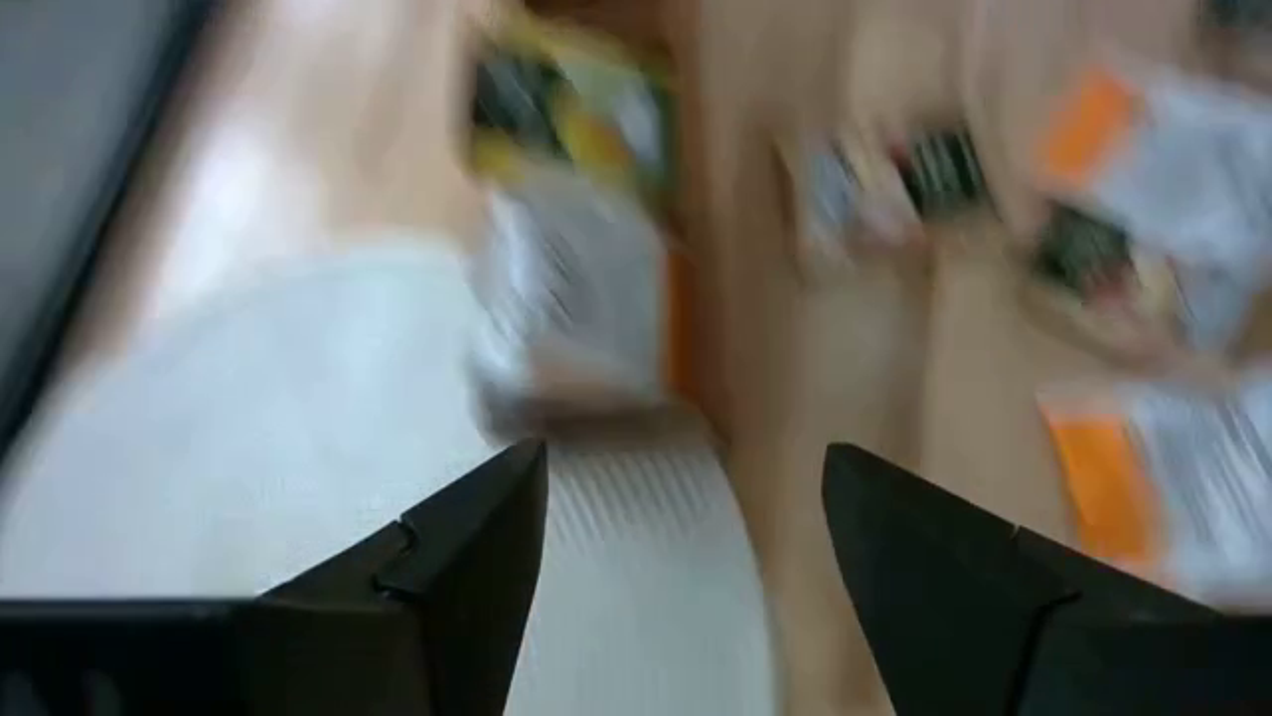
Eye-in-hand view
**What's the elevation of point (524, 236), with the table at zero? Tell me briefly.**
Its height is 7.7 cm.

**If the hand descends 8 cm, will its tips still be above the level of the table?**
yes

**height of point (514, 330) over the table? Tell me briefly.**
Its height is 7.7 cm.

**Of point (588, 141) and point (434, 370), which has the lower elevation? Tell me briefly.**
Point (434, 370) is lower.

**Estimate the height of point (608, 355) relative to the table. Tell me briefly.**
It's 6.9 cm up.

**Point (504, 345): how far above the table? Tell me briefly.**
Its height is 7.4 cm.

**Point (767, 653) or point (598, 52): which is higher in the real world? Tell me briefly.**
Point (598, 52) is higher.

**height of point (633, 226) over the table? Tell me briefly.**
Its height is 5.6 cm.

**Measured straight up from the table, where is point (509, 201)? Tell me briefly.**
It's 7.3 cm up.

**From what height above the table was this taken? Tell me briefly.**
It's 24.5 cm up.

